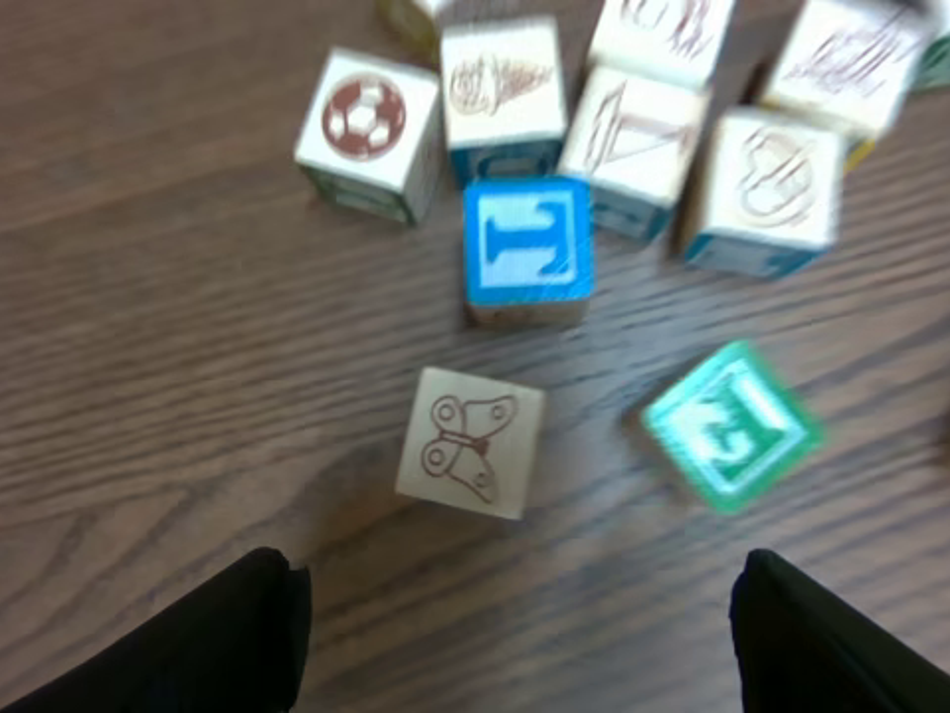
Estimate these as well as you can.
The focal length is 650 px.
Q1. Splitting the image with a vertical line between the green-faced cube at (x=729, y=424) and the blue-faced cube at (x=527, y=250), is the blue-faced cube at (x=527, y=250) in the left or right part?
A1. left

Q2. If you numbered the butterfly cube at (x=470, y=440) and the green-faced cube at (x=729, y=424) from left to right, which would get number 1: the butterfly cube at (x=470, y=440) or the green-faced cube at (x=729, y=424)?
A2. the butterfly cube

